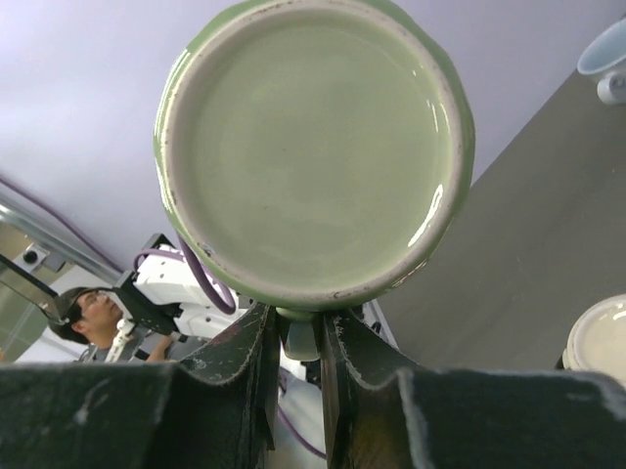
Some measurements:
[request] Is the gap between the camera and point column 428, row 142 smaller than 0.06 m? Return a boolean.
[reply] false
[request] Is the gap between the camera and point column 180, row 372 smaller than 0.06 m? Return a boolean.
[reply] true
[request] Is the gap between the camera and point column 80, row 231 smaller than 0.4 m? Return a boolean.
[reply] false
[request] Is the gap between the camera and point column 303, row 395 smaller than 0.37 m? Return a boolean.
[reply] false
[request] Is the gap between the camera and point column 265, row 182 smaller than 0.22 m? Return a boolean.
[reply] true
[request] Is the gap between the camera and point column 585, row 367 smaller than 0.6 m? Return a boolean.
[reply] true
